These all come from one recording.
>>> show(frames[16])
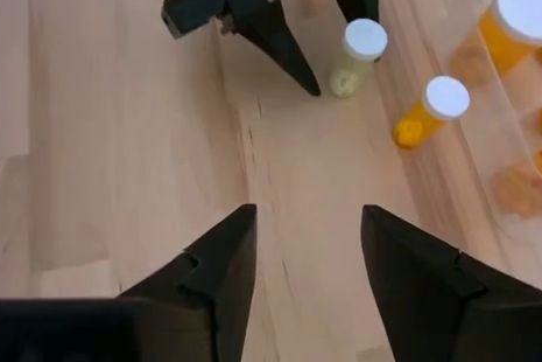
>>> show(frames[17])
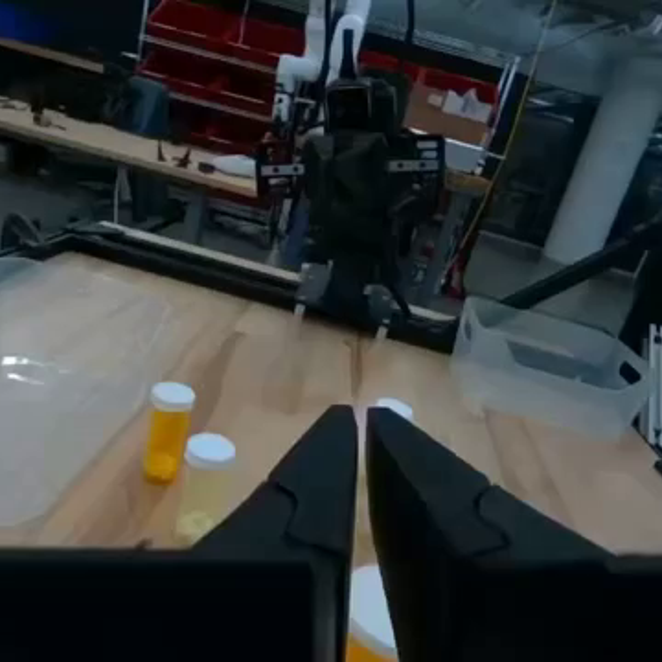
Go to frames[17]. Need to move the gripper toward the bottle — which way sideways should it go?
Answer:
left
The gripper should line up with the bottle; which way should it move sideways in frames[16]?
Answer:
right
